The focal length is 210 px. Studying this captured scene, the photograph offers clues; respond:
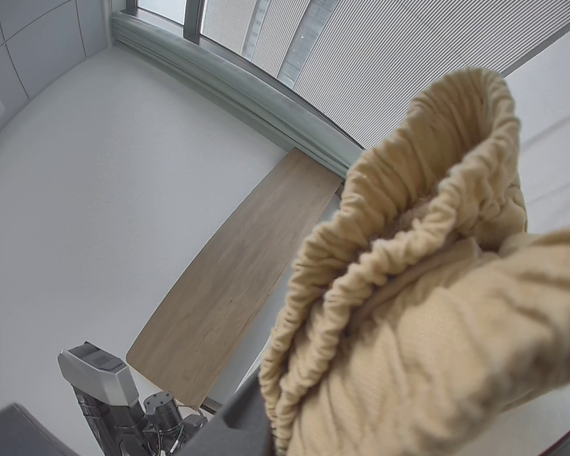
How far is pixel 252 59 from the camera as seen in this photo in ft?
3.86

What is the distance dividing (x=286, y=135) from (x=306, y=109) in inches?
8.61

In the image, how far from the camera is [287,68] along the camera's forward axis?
110.1 cm

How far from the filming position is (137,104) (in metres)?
1.17

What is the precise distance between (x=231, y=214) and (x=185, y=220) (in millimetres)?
243

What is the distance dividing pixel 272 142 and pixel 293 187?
41.5 centimetres

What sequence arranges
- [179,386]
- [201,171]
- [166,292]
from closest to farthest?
[179,386] < [166,292] < [201,171]

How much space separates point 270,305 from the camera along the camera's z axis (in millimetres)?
994

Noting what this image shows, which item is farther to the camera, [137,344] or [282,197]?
[282,197]

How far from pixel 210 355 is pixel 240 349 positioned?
0.14 meters

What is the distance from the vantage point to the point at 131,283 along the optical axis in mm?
880

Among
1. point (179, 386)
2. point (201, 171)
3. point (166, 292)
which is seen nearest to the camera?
point (179, 386)

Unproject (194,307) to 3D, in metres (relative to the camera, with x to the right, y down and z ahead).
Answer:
(-0.410, 0.349, 0.891)

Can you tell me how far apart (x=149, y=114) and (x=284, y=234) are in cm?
116.0

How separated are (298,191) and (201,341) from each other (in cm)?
92.3

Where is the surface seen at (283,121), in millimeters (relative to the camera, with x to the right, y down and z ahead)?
(-18, -634, 1209)

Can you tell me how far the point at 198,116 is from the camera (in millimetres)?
1301

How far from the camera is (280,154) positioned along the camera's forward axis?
1.42 meters

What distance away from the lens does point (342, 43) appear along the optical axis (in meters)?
0.82

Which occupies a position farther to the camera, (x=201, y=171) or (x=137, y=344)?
(x=201, y=171)

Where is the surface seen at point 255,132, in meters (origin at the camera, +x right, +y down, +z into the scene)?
(-0.211, -0.655, 1.415)

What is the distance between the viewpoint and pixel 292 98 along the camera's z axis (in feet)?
3.85

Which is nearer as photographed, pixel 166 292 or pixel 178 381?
pixel 178 381
